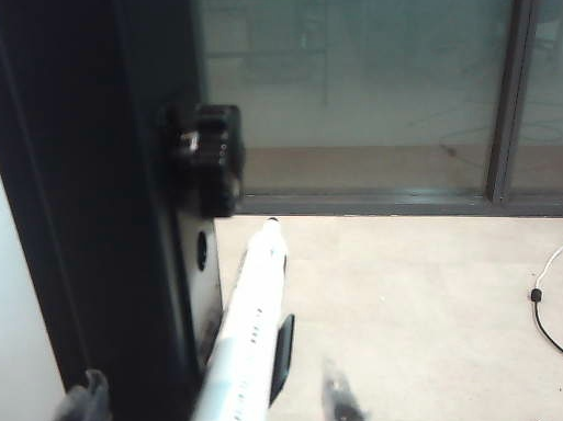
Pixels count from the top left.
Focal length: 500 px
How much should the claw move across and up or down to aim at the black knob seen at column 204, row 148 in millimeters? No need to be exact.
left by 1 / up by 43
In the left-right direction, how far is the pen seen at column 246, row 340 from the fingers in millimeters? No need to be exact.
right by 5
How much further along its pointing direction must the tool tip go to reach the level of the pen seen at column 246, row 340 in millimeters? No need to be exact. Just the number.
18
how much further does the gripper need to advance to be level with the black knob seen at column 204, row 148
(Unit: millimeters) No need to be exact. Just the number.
18
